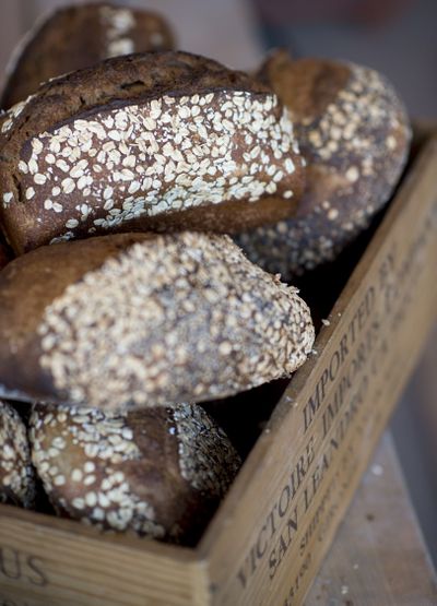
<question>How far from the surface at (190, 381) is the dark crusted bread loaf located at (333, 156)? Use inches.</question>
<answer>About 8.8 in</answer>
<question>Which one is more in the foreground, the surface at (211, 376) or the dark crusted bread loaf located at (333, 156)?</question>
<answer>The surface at (211, 376)</answer>
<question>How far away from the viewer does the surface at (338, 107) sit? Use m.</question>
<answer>About 0.795 m</answer>
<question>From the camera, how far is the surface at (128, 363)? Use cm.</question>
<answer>About 61.0 cm</answer>
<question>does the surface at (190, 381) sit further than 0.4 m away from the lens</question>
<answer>Yes</answer>
